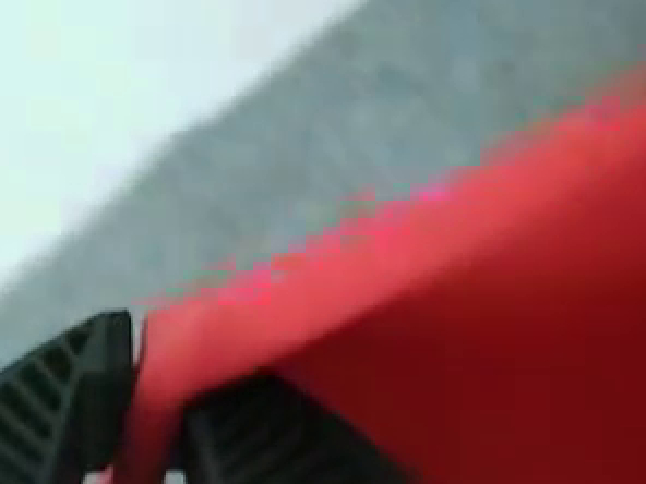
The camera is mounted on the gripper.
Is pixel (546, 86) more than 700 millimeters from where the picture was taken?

No.

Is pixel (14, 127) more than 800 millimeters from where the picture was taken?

No.

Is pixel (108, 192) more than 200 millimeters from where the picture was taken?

Yes.

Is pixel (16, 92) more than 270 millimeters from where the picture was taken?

Yes.

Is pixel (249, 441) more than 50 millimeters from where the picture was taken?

Yes.

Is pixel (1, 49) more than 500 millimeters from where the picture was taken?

No.

